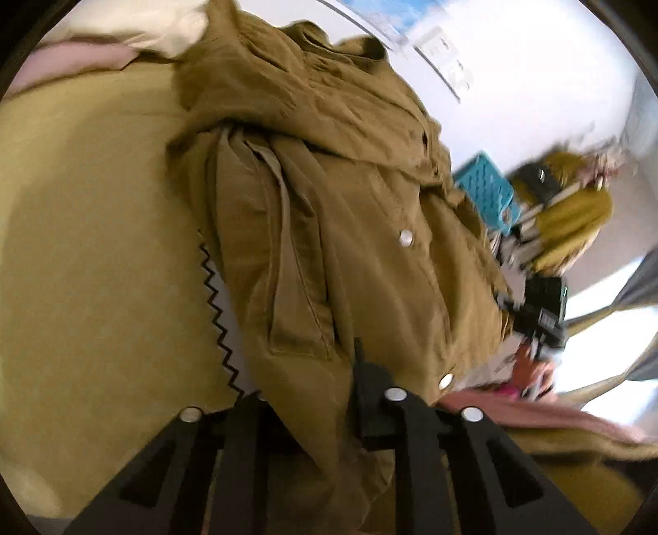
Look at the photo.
Relative to the camera, the surface at (212, 159) sits at a depth of 4.2 inches.
The estimated depth of the surface at (222, 140) from the camera is 4.2 inches.
Relative to the camera, the surface at (171, 337) sits at a depth of 3.7 inches.
When the surface at (211, 420) and the surface at (204, 329) are compared by distance to the camera, the closer is the surface at (211, 420).
The distance between the camera and the surface at (258, 314) comes out to 3.4 inches.
From the lens, the surface at (337, 340) is about 3.8 inches away.
